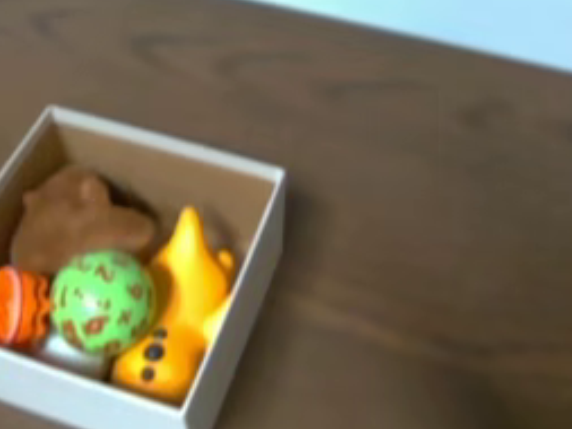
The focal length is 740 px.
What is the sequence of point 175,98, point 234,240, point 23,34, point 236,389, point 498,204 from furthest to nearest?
point 23,34
point 175,98
point 498,204
point 234,240
point 236,389

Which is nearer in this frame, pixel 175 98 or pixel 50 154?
pixel 50 154

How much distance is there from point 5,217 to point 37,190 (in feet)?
0.11

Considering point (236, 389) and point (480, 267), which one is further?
point (480, 267)

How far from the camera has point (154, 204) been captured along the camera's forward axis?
574 millimetres

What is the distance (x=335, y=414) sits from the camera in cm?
51.1

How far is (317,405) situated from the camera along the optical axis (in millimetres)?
515

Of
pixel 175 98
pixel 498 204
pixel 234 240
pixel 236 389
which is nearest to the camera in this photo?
pixel 236 389

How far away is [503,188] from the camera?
0.63 meters

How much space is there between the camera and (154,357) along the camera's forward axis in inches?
17.85

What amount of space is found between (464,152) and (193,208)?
9.96 inches

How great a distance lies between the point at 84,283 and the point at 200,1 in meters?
0.43

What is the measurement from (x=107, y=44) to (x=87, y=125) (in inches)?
8.83

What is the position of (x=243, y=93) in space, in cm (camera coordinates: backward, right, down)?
(-69.0, -4.1, -11.4)

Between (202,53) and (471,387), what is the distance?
1.324 ft

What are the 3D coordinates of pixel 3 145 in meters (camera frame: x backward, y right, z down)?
(-0.643, -0.251, -0.061)

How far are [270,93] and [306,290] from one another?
8.40 inches

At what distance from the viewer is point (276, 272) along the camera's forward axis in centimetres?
57.8

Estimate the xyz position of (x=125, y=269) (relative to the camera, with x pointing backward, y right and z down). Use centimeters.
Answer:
(-44.5, -9.8, 3.4)

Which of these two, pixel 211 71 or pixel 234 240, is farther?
pixel 211 71

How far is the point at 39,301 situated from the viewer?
0.45 metres

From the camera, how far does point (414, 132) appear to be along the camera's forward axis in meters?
0.67

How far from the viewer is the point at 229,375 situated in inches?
19.84
